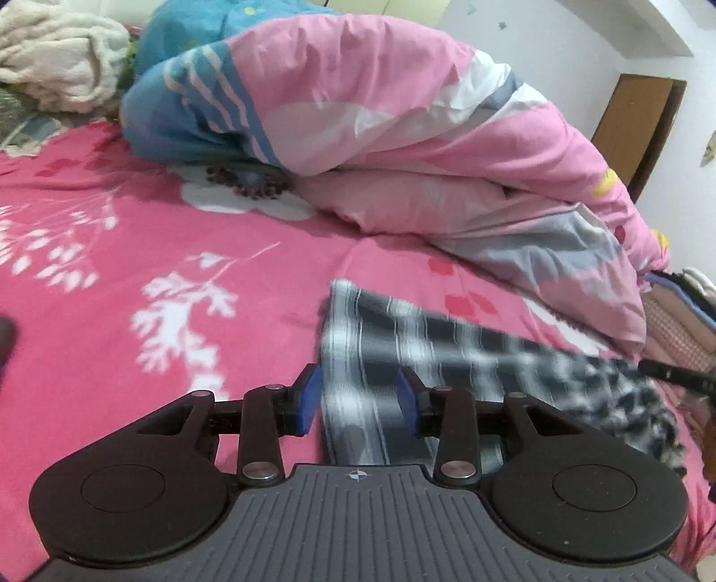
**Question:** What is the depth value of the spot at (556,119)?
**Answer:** 40.9 centimeters

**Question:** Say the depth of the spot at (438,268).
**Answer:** 46.1 centimeters

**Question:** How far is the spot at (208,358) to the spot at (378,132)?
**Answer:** 28.5 centimeters

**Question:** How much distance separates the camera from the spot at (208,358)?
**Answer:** 19.4 centimeters

